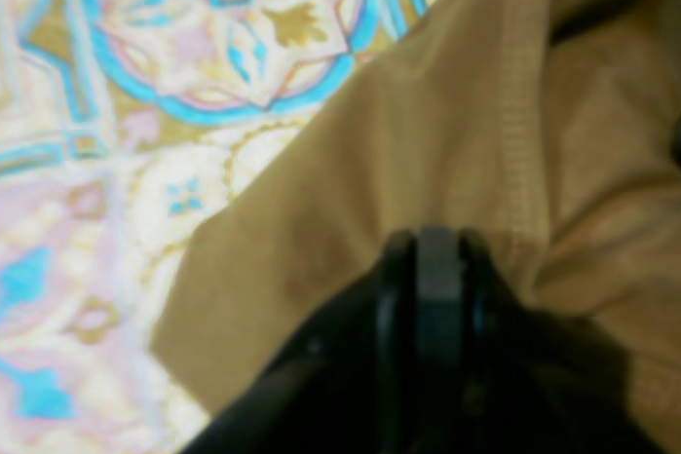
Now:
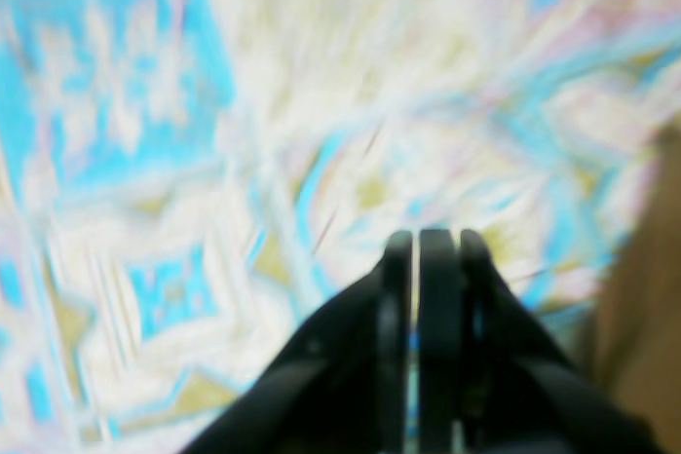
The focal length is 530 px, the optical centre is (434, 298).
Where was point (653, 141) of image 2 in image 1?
out of view
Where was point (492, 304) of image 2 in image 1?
on the gripper
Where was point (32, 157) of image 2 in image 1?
out of view
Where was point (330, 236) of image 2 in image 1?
[117, 9]
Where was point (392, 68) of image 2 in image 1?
out of view
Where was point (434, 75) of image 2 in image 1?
out of view
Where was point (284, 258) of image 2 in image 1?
[63, 30]
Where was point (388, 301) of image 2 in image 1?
on the gripper
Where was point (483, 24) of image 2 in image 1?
out of view
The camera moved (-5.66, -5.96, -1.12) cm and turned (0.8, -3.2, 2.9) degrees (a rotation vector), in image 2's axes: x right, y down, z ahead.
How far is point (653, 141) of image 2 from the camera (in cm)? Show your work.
In image 1: out of view, so can't triangulate
Estimated depth ≈ 17.4 cm
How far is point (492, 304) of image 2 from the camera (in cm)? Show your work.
In image 1: it moves with the camera, so can't triangulate
Estimated depth ≈ 9.4 cm
